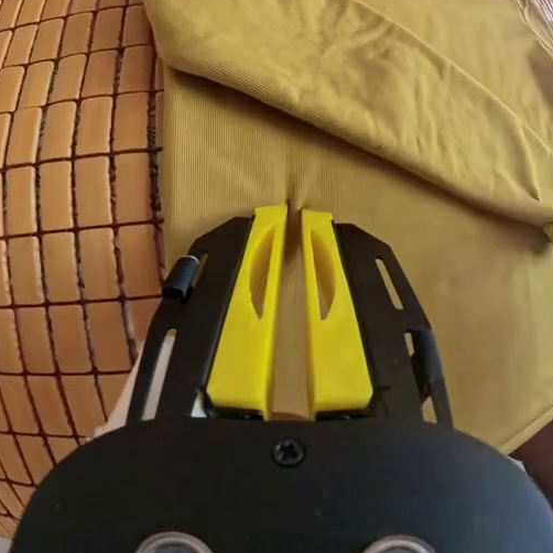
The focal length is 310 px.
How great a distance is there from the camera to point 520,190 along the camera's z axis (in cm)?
21.1

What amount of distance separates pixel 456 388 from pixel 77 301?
25.5cm

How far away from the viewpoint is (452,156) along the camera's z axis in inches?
7.58

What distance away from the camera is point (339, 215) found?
0.578 ft

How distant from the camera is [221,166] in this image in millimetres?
164

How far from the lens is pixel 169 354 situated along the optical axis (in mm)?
76

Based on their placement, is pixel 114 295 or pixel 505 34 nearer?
pixel 114 295

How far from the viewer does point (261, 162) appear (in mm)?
170

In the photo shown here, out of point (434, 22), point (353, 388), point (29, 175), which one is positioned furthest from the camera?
point (434, 22)

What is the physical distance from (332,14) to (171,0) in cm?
12.5

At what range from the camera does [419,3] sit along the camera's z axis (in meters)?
0.20

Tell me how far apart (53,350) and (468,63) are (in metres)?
0.40

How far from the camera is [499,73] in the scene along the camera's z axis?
21.7 centimetres

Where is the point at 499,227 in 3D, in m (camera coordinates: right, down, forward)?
(0.180, -0.032, 0.209)

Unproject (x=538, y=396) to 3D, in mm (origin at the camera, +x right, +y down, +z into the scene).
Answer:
(249, 133, 231)

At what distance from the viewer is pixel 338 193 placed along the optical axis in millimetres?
176

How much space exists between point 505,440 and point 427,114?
0.29 meters

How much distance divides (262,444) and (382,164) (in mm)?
179

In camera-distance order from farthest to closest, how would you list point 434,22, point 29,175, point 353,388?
point 434,22
point 29,175
point 353,388

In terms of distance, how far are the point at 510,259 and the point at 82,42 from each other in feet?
1.21

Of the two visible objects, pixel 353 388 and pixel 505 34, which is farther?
pixel 505 34

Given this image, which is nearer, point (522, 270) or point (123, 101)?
point (123, 101)

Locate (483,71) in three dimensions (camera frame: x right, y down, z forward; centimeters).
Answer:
(20.0, -18.8, 21.1)
